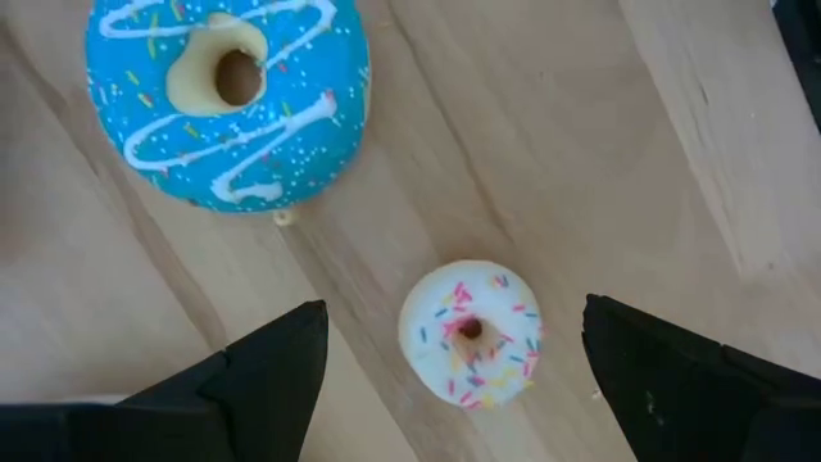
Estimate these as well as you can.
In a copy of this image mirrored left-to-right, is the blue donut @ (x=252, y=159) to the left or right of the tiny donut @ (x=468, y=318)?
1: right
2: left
1
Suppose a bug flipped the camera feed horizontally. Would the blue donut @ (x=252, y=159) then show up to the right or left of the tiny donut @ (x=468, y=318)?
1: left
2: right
2
